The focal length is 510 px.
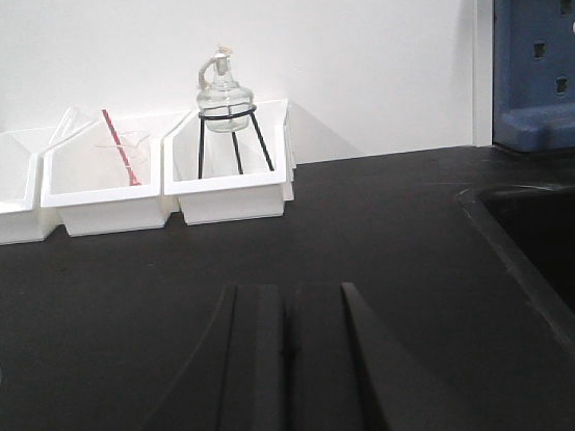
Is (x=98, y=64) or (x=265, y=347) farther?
(x=98, y=64)

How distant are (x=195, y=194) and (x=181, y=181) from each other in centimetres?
3.8

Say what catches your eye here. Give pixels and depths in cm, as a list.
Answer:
- black sink (554,239): 55.5 cm

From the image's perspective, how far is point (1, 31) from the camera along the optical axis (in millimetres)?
782

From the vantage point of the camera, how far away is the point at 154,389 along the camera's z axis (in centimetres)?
40.2

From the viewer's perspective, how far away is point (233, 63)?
2.600 ft

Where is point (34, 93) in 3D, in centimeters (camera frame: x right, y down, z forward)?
(-40.5, -19.6, 82.1)

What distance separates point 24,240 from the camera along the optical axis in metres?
0.69

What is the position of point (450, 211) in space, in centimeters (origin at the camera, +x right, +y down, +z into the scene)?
(19.6, -0.5, 61.8)

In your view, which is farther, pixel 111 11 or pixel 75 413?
pixel 111 11

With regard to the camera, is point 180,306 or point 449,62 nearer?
point 180,306

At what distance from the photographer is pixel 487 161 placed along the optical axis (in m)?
0.75

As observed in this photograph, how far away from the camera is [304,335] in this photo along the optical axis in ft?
0.32

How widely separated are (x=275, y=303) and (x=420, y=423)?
0.143ft

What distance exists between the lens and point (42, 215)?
2.227 feet

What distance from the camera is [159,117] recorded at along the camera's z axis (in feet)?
2.71

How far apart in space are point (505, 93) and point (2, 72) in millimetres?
780

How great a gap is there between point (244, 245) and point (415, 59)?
41.2cm
